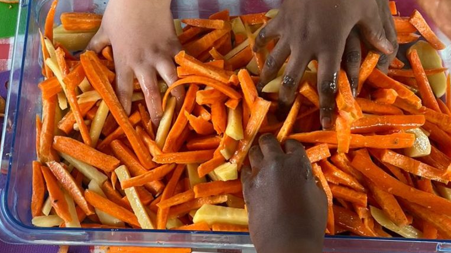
[request] depth from camera for the carrot stick at (x=358, y=140)
I need it in cm.
[reply] 66.9 cm
[request] Depth of point (x=96, y=98) from the viewer? I need it in cm.
[reply] 71.9 cm
[request] What distance is the carrot slice at (x=114, y=106) from the camera at? I need it in cm.
[reply] 70.6 cm
[request] what is distance of point (x=136, y=220) to the camera
I need it in cm.
[reply] 68.2 cm
[request] In this picture, how far from the camera is point (x=308, y=118)? I need it in cm.
[reply] 70.6 cm
